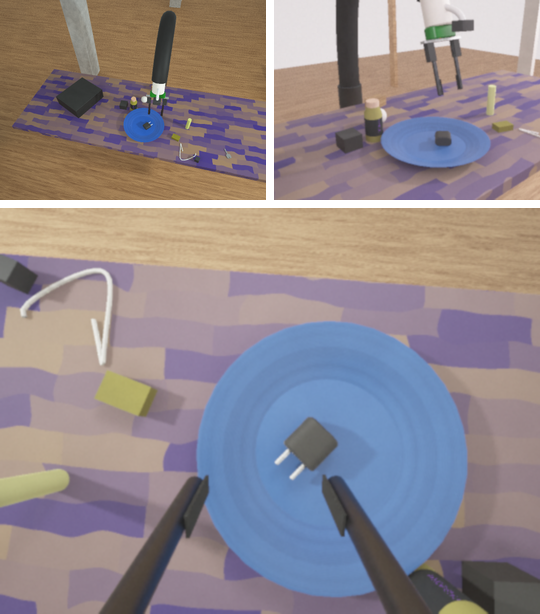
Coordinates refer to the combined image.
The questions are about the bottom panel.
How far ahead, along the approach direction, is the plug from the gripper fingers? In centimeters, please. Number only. 8.7
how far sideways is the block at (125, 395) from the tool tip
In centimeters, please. 12.8 left
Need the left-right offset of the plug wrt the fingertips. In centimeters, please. 3.8 right
